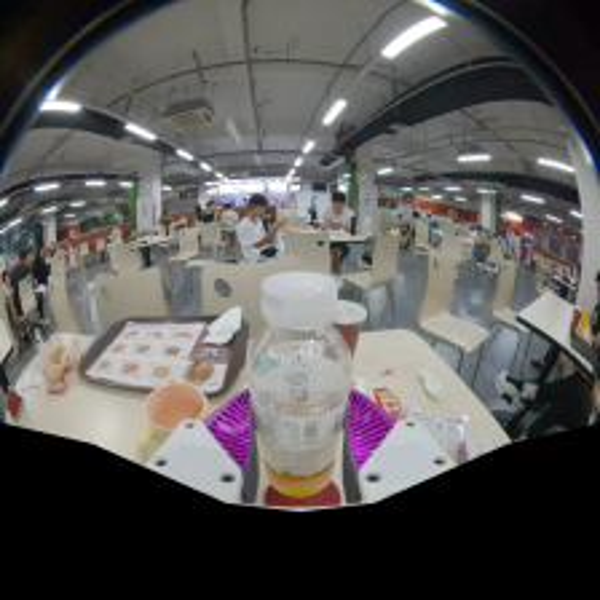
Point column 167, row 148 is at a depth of 4.2 m.
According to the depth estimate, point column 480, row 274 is 4.4 m from the camera.
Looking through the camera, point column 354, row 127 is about 5.0 m away.
